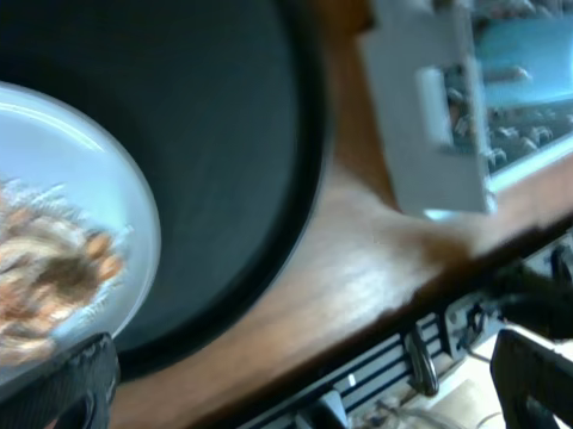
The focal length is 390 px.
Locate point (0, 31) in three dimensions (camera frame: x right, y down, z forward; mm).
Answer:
(-165, -106, 232)

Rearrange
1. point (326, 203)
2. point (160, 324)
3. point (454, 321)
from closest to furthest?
point (160, 324) < point (326, 203) < point (454, 321)

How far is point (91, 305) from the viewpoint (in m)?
0.270

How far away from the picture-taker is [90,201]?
262mm

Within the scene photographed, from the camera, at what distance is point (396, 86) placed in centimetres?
30.7

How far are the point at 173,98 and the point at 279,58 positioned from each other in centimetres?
8.5

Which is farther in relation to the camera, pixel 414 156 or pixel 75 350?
pixel 414 156

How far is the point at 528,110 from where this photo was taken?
397 millimetres

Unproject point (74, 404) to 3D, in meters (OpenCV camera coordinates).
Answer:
(-0.043, 0.039, 0.081)

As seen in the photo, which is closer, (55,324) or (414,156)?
(55,324)

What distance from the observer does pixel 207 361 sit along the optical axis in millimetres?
326

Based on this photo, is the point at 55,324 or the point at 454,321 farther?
the point at 454,321

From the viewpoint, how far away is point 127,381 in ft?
0.950

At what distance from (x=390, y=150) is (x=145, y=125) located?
0.204m

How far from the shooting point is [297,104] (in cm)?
30.6

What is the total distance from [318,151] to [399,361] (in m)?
0.232

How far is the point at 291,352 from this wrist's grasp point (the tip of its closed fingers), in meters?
0.277

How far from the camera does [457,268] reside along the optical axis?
0.416 m

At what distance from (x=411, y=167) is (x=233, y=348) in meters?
0.219

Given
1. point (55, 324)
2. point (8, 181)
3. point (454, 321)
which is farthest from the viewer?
point (454, 321)

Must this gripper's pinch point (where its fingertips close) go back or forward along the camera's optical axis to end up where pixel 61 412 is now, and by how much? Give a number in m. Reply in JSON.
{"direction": "back", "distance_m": 0.018}

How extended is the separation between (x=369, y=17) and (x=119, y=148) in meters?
0.222

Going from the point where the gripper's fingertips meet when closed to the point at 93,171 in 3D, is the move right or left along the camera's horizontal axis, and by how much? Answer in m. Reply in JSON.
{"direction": "left", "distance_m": 0.129}

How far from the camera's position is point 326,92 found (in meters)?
0.309

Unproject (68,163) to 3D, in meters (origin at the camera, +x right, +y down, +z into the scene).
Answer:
(-0.138, -0.032, 0.253)

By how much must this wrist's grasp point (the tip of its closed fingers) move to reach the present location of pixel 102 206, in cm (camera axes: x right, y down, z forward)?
(-12.7, -3.9, 17.0)

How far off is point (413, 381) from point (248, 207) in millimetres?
262
